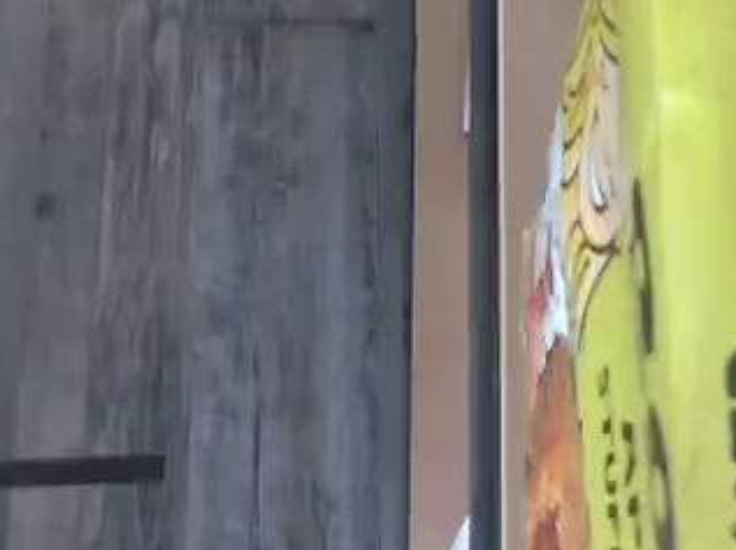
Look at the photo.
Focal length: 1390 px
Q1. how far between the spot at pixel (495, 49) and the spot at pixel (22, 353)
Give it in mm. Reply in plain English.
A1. Around 763 millimeters, point to point.

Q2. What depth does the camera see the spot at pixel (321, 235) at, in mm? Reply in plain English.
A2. 1039 millimeters, roughly.

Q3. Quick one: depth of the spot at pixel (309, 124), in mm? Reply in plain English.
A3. Its depth is about 1066 millimeters.

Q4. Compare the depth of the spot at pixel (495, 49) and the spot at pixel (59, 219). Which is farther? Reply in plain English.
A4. That's the spot at pixel (59, 219).

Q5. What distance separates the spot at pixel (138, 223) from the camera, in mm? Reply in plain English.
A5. Its depth is about 1041 millimeters.

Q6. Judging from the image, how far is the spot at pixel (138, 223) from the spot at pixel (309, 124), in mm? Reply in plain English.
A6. Looks like 148 millimeters.

